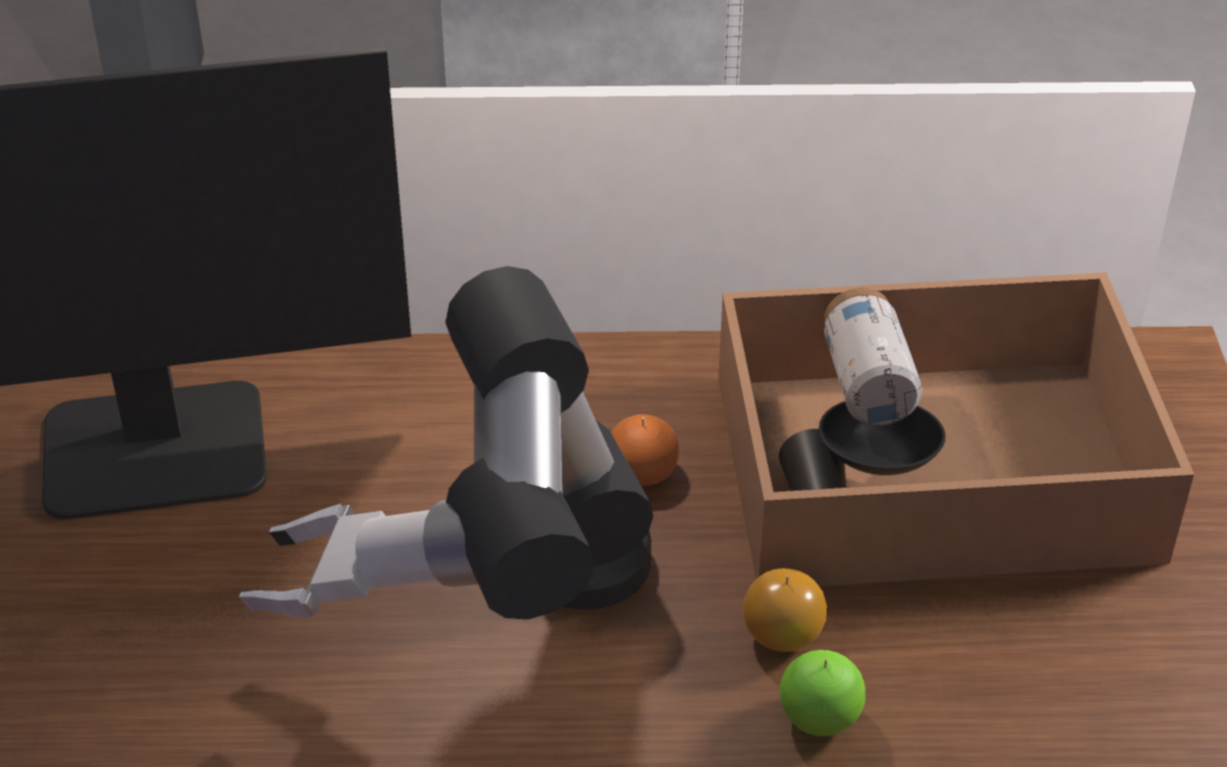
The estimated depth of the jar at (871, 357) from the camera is 193 centimetres.
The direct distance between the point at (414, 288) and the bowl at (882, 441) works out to 72 centimetres.
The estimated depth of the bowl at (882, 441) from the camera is 197 centimetres.
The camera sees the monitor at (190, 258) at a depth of 188 centimetres.
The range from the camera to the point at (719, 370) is 210 centimetres.
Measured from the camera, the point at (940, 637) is 185 centimetres away.
